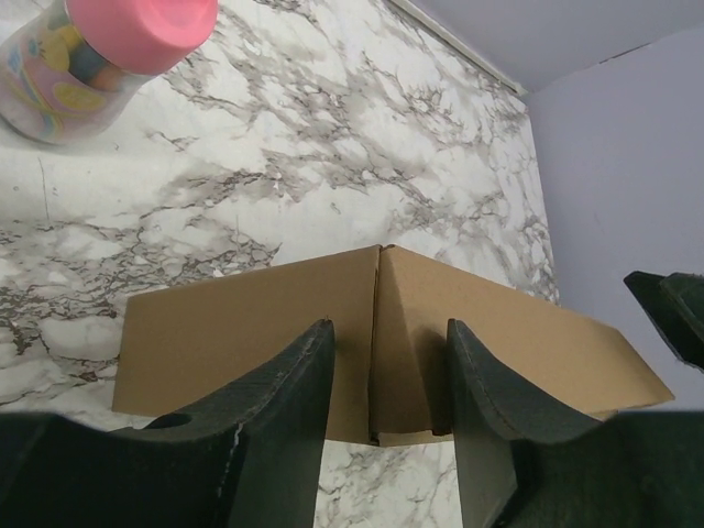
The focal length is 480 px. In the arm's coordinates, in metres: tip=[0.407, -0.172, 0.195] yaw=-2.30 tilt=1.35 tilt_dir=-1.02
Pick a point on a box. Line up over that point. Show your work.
Box: pixel (210, 327)
Where the gripper would land: (388, 329)
Offset right in the image ≈ -0.009 m
Offset up in the image ≈ 0.011 m
Image right, in the arm's axes = (cos(yaw), sin(yaw)) = (cos(-2.30), sin(-2.30)) = (-0.666, -0.746)
Image up, in the arm's axes = (-sin(yaw), cos(yaw)) = (0.746, -0.666)
Move = offset right × image right + offset up × image up = -0.009 × (-0.666, -0.746) + 0.011 × (0.746, -0.666) = (0.014, -0.001) m
Target = tip + move = (0.407, -0.172) + (0.014, -0.001) = (0.421, -0.173) m
Length of the move = √(0.014² + (-0.001)²) = 0.014 m
Lined up before the move (within 0.02 m)? 0.014 < 0.02, so yes
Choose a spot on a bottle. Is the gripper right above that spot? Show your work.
Bottle: pixel (75, 63)
Where the gripper would land: (388, 329)
Offset right in the image ≈ -0.074 m
Offset up in the image ≈ 0.105 m
Image right, in the arm's axes = (cos(yaw), sin(yaw)) = (cos(-2.30), sin(-2.30)) = (-0.666, -0.746)
Image up, in the arm's axes = (-sin(yaw), cos(yaw)) = (0.746, -0.666)
Move = offset right × image right + offset up × image up = -0.074 × (-0.666, -0.746) + 0.105 × (0.746, -0.666) = (0.128, -0.015) m
Target = tip + move = (0.407, -0.172) + (0.128, -0.015) = (0.535, -0.187) m
Length of the move = √(0.128² + (-0.015)²) = 0.129 m
Lined up (within 0.02 m)? 0.129 ≥ 0.02, so no
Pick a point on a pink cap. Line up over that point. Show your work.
Pink cap: pixel (143, 33)
Where the gripper would land: (388, 329)
Offset right in the image ≈ -0.067 m
Offset up in the image ≈ 0.101 m
Image right, in the arm's axes = (cos(yaw), sin(yaw)) = (cos(-2.30), sin(-2.30)) = (-0.666, -0.746)
Image up, in the arm's axes = (-sin(yaw), cos(yaw)) = (0.746, -0.666)
Move = offset right × image right + offset up × image up = -0.067 × (-0.666, -0.746) + 0.101 × (0.746, -0.666) = (0.120, -0.017) m
Target = tip + move = (0.407, -0.172) + (0.120, -0.017) = (0.527, -0.189) m
Length of the move = √(0.120² + (-0.017)²) = 0.121 m
Lined up before the move (within 0.02 m)? 0.121 ≥ 0.02, so no
